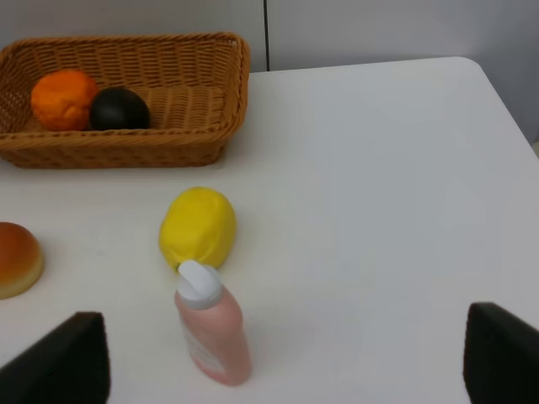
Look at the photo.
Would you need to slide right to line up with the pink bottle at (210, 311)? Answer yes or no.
No

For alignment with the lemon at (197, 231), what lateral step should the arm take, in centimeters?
Left by 5.6 cm

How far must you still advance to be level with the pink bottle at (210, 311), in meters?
Around 0.180 m

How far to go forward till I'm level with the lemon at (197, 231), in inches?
Around 11.6 in

